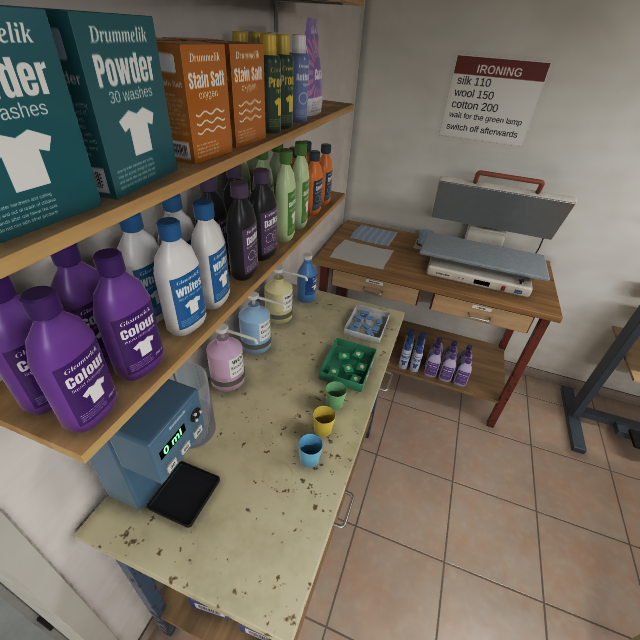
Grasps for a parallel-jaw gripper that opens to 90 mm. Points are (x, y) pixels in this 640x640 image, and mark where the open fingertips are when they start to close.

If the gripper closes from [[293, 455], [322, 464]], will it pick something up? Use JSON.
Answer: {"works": true}

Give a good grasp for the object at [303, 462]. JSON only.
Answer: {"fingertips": [[295, 454], [322, 462]]}

